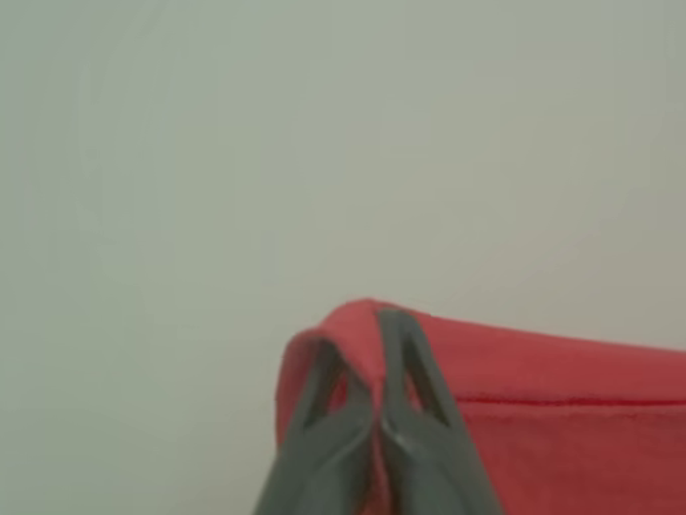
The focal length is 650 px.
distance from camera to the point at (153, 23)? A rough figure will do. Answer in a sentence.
The photo places the point at (153, 23) at a depth of 245 mm.
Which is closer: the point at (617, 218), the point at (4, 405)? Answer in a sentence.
Depth-wise, of the point at (617, 218) and the point at (4, 405), the nearer is the point at (4, 405).
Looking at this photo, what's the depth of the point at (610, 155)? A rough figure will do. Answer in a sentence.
The estimated depth of the point at (610, 155) from the camera is 280 mm.
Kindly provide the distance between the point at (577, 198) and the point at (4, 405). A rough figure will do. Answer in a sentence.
The distance from the point at (577, 198) to the point at (4, 405) is 233 mm.
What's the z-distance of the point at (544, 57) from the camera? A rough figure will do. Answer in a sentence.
The camera is separated from the point at (544, 57) by 284 mm.
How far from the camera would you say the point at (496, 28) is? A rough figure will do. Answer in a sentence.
From where the picture was taken, the point at (496, 28) is about 282 mm away.
